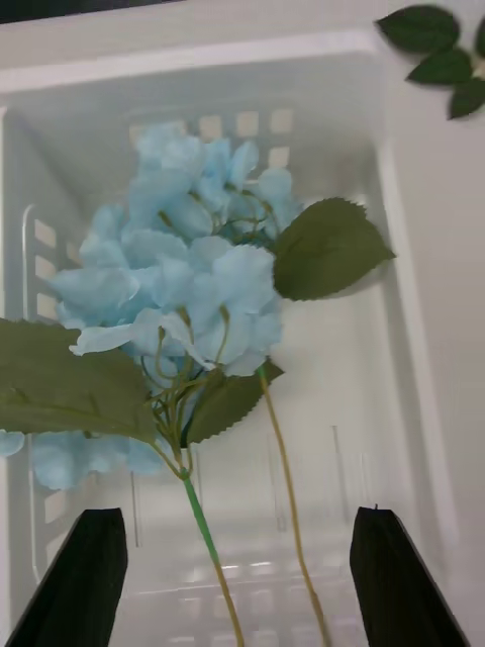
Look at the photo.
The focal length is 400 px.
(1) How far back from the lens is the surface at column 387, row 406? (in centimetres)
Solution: The camera is 31 cm from the surface at column 387, row 406.
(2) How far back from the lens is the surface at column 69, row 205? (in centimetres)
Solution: The camera is 31 cm from the surface at column 69, row 205.
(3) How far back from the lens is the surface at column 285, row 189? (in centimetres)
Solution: The camera is 31 cm from the surface at column 285, row 189.
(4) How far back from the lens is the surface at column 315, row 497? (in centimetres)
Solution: The camera is 30 cm from the surface at column 315, row 497.
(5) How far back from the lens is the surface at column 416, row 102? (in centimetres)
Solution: The camera is 35 cm from the surface at column 416, row 102.
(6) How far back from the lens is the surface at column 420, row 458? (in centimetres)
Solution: The camera is 28 cm from the surface at column 420, row 458.
